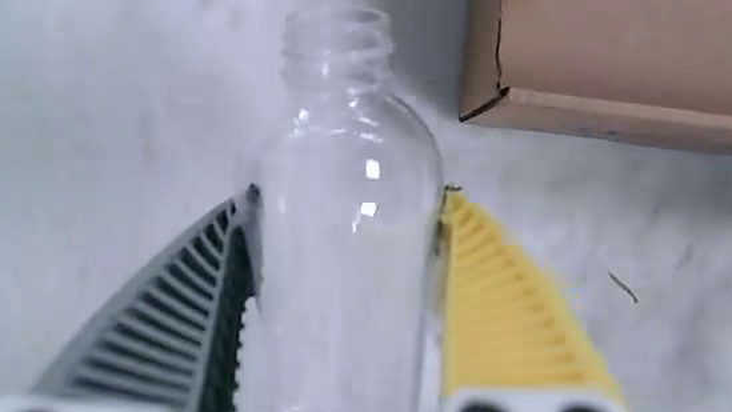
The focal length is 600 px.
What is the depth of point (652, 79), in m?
0.22
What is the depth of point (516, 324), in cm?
9.3
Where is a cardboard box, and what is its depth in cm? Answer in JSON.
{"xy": [628, 44], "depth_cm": 22.1}
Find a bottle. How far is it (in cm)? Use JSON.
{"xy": [347, 174], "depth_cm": 11.7}
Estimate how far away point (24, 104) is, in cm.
22.0
